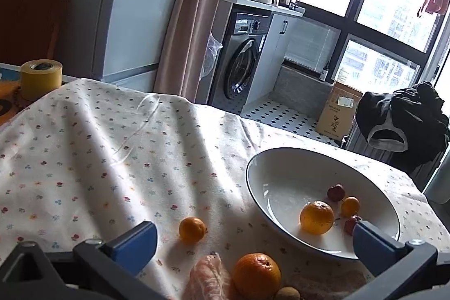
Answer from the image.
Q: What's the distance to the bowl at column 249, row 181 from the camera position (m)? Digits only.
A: 0.336
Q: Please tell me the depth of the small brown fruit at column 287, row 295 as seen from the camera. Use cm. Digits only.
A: 23.5
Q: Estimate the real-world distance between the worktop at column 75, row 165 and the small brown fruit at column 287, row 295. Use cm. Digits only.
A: 27.1
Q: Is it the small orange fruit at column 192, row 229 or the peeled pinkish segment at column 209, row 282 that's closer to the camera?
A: peeled pinkish segment
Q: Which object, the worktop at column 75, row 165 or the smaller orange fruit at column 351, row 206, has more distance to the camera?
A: smaller orange fruit
